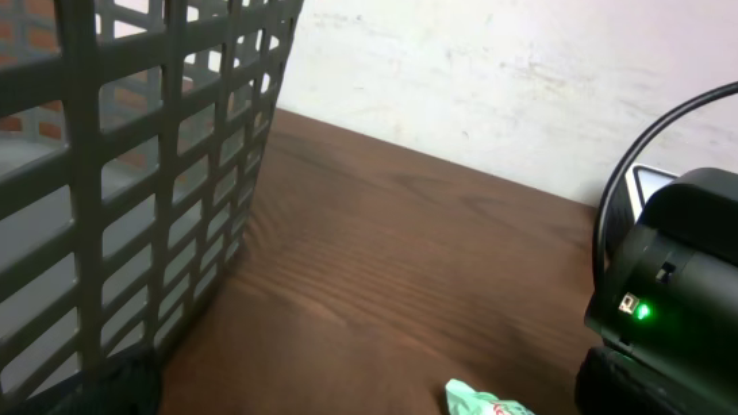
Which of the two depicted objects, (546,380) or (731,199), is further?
(546,380)

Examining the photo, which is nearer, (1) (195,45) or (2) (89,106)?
(2) (89,106)

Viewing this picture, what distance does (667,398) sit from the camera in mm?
69

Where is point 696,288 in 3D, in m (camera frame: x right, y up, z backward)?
(0.101, -0.025, -0.134)

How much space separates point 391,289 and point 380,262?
3.4 centimetres

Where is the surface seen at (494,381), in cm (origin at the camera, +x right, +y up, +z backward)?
(8.9, -12.5, -31.2)

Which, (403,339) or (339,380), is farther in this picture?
(403,339)

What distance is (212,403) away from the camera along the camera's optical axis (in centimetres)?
25.0

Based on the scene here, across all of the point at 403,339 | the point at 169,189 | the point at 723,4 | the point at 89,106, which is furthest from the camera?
the point at 723,4

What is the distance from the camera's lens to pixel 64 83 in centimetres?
9.3

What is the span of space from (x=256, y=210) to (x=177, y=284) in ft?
0.653

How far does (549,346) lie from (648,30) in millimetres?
383

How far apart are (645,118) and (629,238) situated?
480mm

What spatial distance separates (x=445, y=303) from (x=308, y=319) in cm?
11.9

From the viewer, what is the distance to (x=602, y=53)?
516 mm

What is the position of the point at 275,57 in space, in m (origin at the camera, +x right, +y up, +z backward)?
(-0.049, 0.078, -0.228)

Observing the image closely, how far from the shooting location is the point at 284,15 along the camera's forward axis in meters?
0.219

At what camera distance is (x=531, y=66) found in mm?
539

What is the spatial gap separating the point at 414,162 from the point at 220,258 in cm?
35.3

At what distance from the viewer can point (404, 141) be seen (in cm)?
61.6

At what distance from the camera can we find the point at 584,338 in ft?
1.227

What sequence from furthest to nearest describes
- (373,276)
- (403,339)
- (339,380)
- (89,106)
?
(373,276) > (403,339) > (339,380) > (89,106)

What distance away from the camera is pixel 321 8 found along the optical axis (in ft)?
1.833
